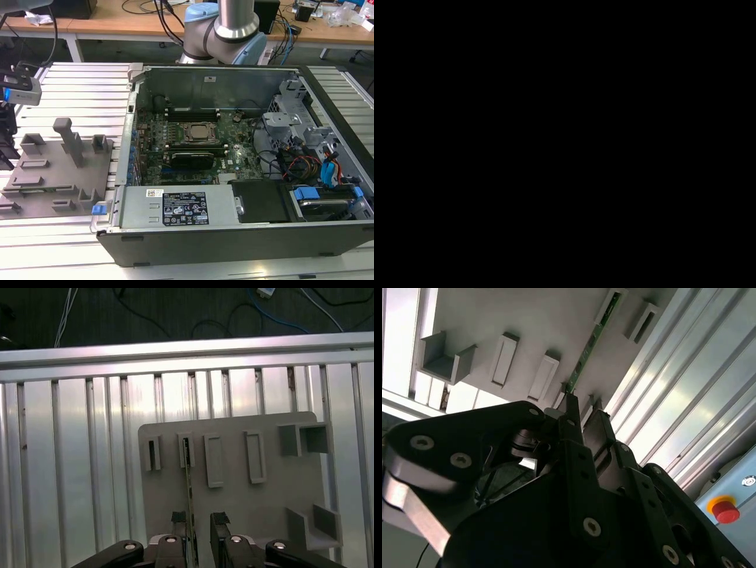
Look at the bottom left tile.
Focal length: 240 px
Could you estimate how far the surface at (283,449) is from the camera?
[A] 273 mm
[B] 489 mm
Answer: A
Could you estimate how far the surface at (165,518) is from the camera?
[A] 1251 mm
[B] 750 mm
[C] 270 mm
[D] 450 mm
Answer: C
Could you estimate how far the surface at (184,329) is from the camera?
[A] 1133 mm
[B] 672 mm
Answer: A
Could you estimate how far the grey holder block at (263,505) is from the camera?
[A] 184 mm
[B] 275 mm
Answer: B
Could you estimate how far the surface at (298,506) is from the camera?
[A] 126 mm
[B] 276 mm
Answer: B
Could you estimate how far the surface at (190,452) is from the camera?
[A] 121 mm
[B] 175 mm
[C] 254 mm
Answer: C
